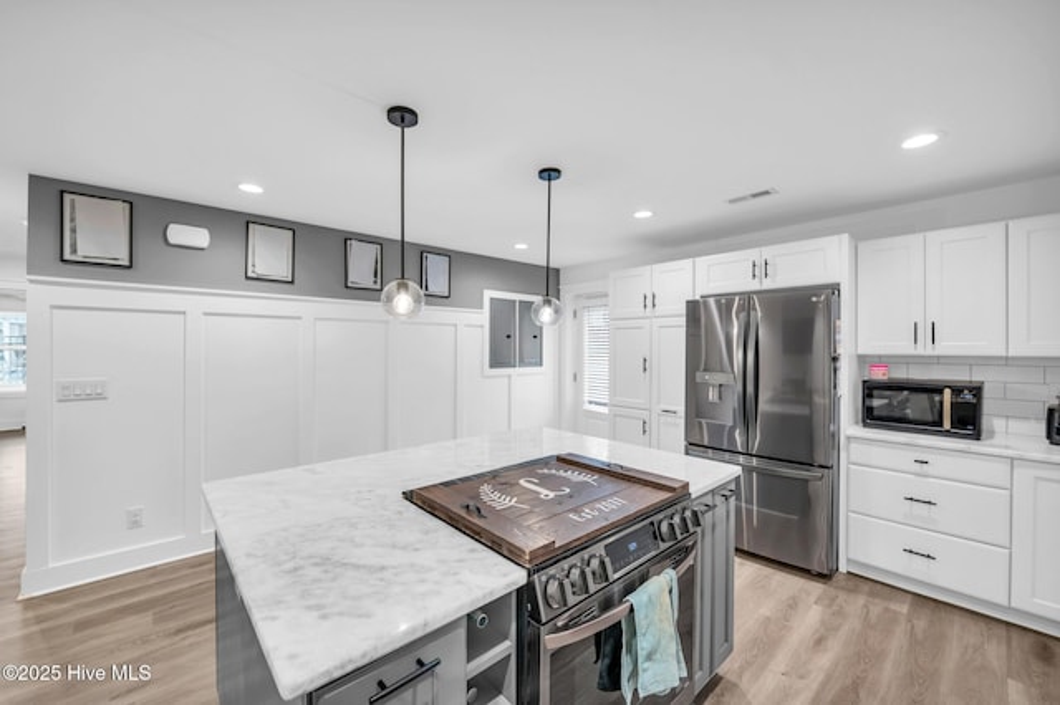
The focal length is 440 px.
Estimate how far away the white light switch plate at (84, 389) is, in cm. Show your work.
Endpoints: (55, 391), (107, 389)
Physical span ≈ 32.0 cm
Apparent span = sqrt((107 - 55)^2 + (391 - 389)^2) = 52 px
Depth = focal length * physical span / apparent span = 440 * 32.0 / 52 = 270.8 cm
